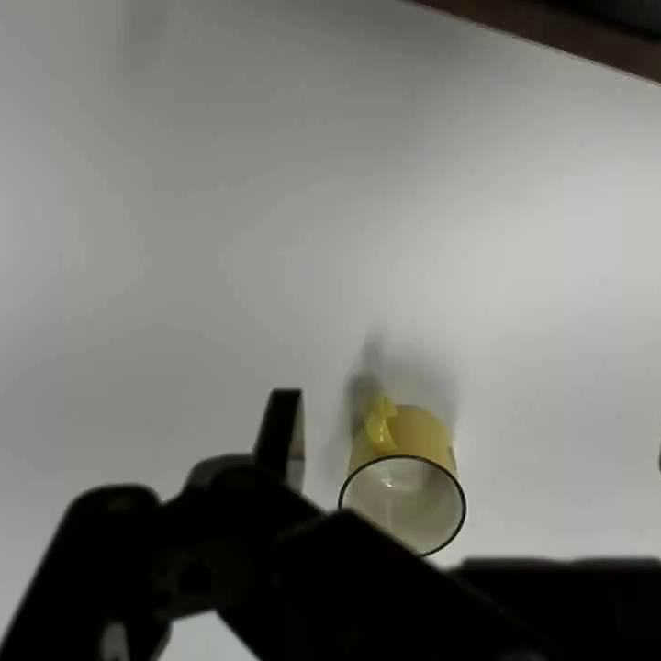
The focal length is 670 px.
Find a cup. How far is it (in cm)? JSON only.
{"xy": [400, 487], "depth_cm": 58.5}
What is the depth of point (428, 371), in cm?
55.8
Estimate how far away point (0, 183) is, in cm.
51.5
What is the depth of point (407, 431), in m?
0.521
